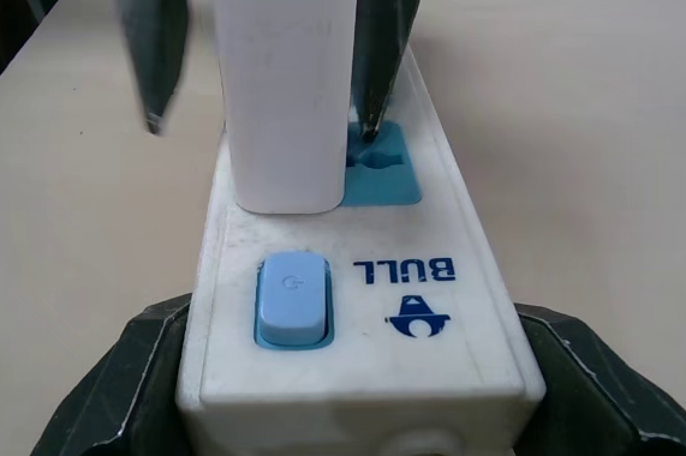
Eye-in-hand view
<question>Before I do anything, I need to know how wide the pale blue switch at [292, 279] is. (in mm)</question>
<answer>11 millimetres</answer>
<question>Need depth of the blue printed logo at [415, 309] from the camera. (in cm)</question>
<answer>7.9 centimetres</answer>
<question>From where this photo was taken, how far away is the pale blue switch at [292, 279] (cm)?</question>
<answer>8.0 centimetres</answer>
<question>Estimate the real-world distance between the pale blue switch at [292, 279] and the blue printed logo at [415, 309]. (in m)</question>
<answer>0.021 metres</answer>
